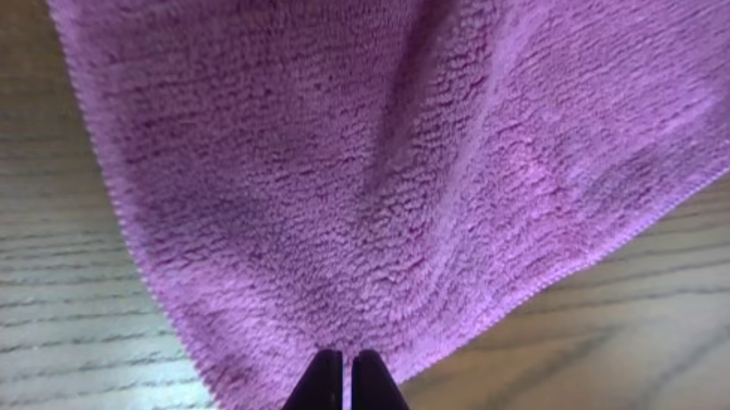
Could you estimate how far the spot at column 5, row 303 is from the camera in centimetres? About 12.2 cm
For this image, determine the depth of the spot at column 231, row 344. Give it in centimetres. About 14.1 cm
Is it the spot at column 480, row 11 or the spot at column 597, row 160 that's closer to the camera? The spot at column 480, row 11
Say the depth of the spot at column 596, row 394. Give it in centimetres. About 20.7 cm
The spot at column 397, row 237 is how far from the camera in centimetres? About 14.9 cm
